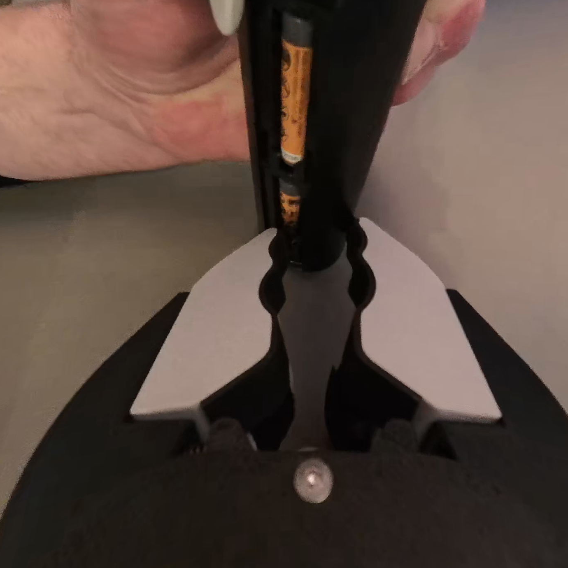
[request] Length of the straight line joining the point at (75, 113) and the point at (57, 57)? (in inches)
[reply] 1.0 in.
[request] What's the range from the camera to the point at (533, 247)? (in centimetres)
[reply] 13.6 cm.
